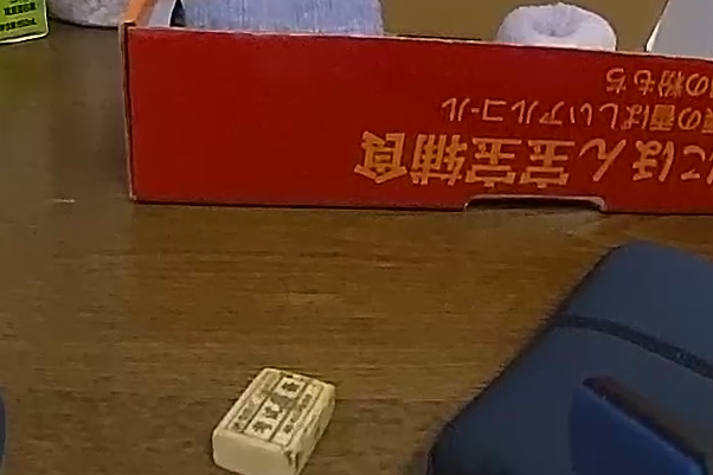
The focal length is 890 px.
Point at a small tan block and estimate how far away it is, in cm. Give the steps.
Position in the image: (275, 428)
Edge pixels: (233, 403), (315, 448)
Apparent span = √((315 - 233)² + (448 - 403)²) = 94 px
True span ≈ 2.4 cm
Distance from the camera = focal length · true span / apparent span = 890 · 2.4 / 94 = 22.7 cm
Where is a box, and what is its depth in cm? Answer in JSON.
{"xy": [500, 137], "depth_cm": 33.1}
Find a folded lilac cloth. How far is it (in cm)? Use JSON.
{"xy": [293, 4], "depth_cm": 42.8}
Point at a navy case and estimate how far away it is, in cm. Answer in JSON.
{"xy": [618, 398], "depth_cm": 12.4}
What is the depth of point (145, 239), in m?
0.320
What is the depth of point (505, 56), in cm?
31.5
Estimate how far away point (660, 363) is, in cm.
21.1
